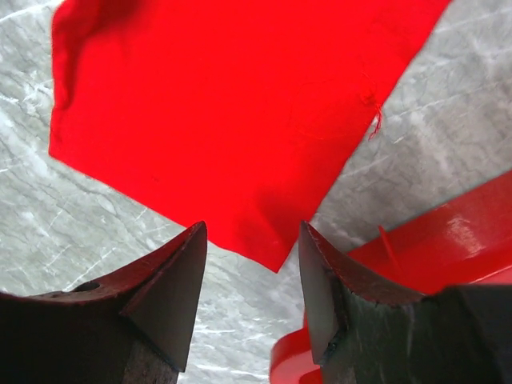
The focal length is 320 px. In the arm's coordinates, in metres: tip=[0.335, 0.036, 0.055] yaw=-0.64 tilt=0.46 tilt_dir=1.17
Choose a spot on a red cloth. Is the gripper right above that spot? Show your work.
Red cloth: pixel (222, 112)
Going straight down, the gripper lands at: (262, 191)
Offset right in the image: about -0.022 m
Offset up in the image: about 0.046 m
Image right, in the arm's axes = (cos(yaw), sin(yaw)) = (cos(-0.64), sin(-0.64)) = (0.802, -0.597)
Image up, in the arm's axes = (-sin(yaw), cos(yaw)) = (0.597, 0.802)
Move = offset right * image right + offset up * image up = -0.022 * (0.802, -0.597) + 0.046 * (0.597, 0.802) = (0.010, 0.050) m
New position = tip + move = (0.335, 0.036) + (0.010, 0.050) = (0.345, 0.086) m
Length of the move = sqrt(0.010^2 + 0.050^2) = 0.051 m
Lined up (within 0.02 m)? 0.051 >= 0.02, so no
